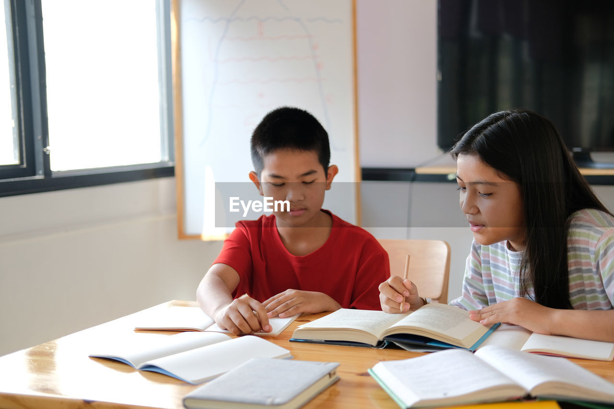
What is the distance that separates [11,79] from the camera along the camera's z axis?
2078 mm

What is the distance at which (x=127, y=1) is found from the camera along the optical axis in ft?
8.81

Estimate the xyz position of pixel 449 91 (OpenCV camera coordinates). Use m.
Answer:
(0.63, -0.50, 2.60)

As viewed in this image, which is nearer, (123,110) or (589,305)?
(589,305)

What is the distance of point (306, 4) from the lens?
246 centimetres

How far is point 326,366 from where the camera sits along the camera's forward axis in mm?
846

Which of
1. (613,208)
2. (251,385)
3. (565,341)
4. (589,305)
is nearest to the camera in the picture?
(251,385)

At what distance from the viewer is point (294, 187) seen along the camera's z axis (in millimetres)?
1517

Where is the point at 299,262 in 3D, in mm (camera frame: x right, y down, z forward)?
(-21, 151, 1535)

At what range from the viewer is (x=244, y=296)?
3.89ft

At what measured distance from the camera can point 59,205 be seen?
219 centimetres

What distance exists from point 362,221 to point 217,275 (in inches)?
61.9

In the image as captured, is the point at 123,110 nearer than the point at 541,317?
No

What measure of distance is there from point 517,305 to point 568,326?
0.09 metres

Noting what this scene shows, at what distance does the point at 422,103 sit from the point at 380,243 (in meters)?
1.14

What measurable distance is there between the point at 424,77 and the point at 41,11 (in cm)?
162

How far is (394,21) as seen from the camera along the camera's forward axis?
8.99ft

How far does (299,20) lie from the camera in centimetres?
248

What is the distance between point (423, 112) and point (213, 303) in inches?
69.7

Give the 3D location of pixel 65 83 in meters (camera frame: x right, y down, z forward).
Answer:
(-0.96, -0.48, 2.33)

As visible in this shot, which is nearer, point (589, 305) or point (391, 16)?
point (589, 305)

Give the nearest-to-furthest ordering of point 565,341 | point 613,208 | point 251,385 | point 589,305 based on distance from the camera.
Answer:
point 251,385 < point 565,341 < point 589,305 < point 613,208

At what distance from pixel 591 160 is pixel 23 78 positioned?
7.06ft
